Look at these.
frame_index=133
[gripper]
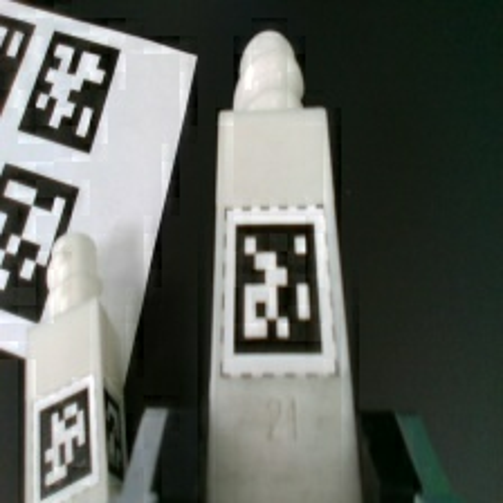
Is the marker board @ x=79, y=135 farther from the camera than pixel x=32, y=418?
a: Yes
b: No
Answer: a
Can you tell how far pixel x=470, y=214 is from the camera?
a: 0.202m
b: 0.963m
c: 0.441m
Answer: a
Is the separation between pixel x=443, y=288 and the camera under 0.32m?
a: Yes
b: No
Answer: a
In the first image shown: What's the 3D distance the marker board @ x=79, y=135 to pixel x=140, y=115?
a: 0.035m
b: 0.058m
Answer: a
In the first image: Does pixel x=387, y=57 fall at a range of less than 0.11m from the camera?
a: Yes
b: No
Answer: b
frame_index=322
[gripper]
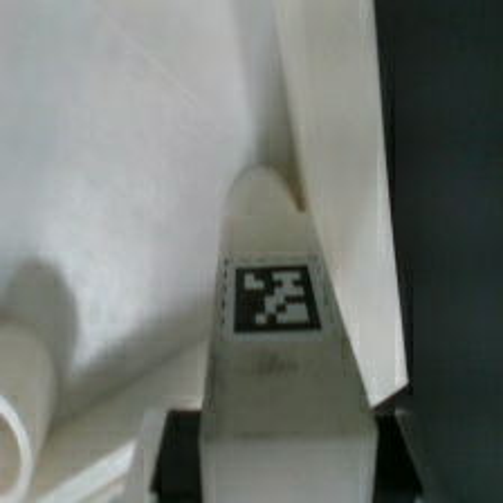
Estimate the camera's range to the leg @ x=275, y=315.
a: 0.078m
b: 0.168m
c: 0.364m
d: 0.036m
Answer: a
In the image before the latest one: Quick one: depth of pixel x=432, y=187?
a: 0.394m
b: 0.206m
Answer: b
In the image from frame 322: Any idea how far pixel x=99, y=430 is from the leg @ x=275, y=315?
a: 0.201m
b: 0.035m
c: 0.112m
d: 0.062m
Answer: c
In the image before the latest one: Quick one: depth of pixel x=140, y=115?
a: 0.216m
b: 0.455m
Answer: a
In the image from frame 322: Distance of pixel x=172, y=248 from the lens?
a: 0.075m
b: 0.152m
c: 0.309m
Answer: b
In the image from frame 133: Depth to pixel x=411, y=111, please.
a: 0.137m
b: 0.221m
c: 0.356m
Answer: b
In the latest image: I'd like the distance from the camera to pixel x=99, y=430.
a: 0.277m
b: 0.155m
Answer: b
